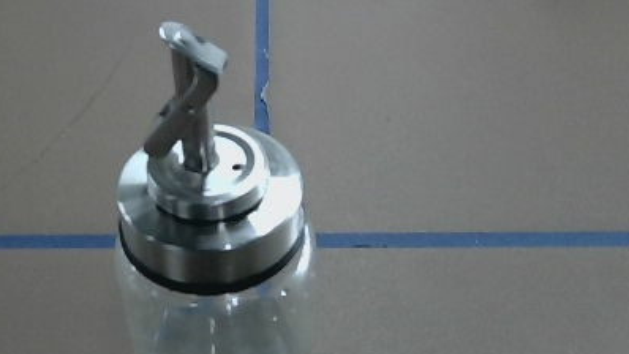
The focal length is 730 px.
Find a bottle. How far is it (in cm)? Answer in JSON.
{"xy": [215, 234], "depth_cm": 18.6}
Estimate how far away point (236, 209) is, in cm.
18.7
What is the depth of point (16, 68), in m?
0.526
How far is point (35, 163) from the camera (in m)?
0.454
